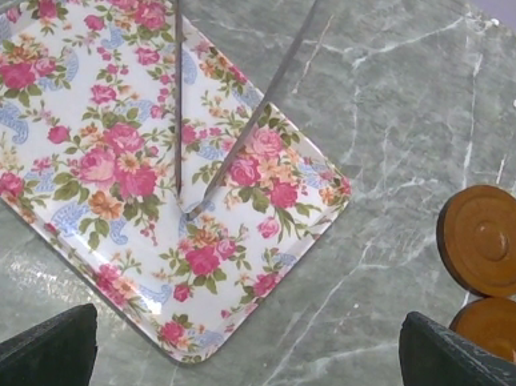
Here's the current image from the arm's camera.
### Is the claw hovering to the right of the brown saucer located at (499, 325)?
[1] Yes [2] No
2

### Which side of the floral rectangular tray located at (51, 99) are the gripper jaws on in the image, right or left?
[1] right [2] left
1

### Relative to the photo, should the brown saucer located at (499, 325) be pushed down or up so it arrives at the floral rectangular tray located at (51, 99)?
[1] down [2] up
2

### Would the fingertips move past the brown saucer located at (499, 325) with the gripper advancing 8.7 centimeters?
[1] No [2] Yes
1

